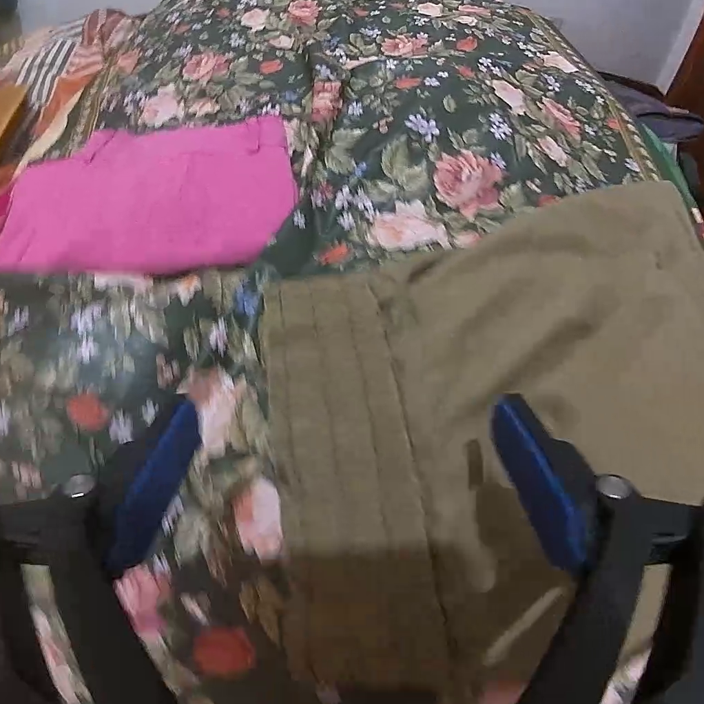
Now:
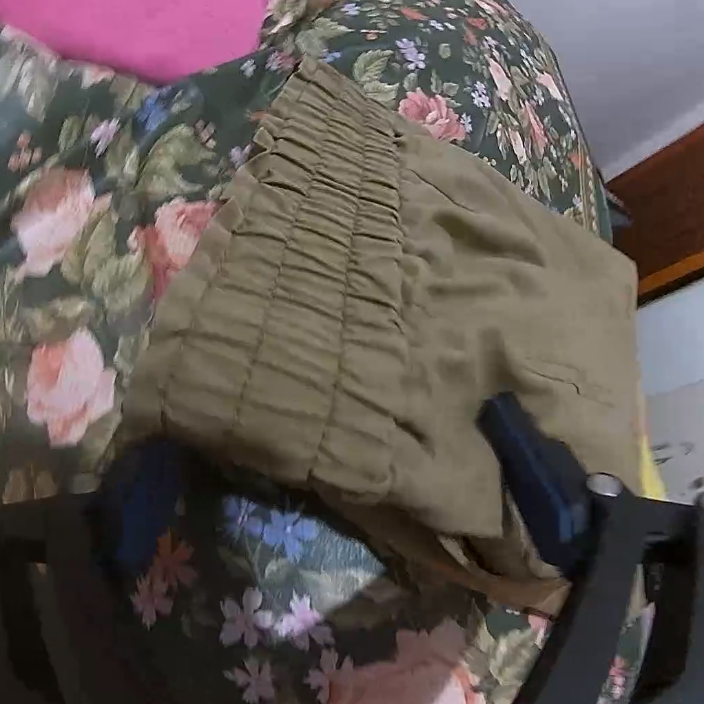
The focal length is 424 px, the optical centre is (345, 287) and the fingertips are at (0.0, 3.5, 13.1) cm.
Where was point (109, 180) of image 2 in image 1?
[239, 366]
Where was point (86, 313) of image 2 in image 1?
[258, 465]
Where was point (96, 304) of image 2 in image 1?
[263, 458]
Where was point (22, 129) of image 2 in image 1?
[155, 354]
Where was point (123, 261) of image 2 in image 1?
[271, 422]
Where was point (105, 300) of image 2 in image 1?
[268, 454]
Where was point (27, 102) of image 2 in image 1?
[148, 334]
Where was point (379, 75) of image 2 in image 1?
[406, 162]
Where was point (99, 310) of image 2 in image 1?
[266, 462]
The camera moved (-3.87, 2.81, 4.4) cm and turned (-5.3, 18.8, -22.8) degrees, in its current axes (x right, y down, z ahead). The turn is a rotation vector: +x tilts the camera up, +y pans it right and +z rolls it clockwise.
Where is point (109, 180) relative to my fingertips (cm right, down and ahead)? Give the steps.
In image 1: (239, 366)
Lens distortion: too large to triangulate
Depth by eye ≈ 15.3 cm
Right of the camera ≈ -9.8 cm
Down from the camera ≈ -4.4 cm
From the fingertips = (right, down, depth) - fingertips = (-9.8, -4.4, 15.3) - (0.0, 3.5, 13.1) = (-9.8, -7.9, 2.2) cm
Would closing now pinch that exact spot? no
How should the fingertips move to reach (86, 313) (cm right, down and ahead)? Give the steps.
In image 1: (258, 465)
Lens distortion: too large to triangulate
Depth by eye ≈ 11.9 cm
Right of the camera ≈ -8.4 cm
Down from the camera ≈ 0.8 cm
From the fingertips = (right, down, depth) - fingertips = (-8.4, 0.8, 11.9) - (0.0, 3.5, 13.1) = (-8.4, -2.7, -1.2) cm
Would closing now pinch that exact spot? no
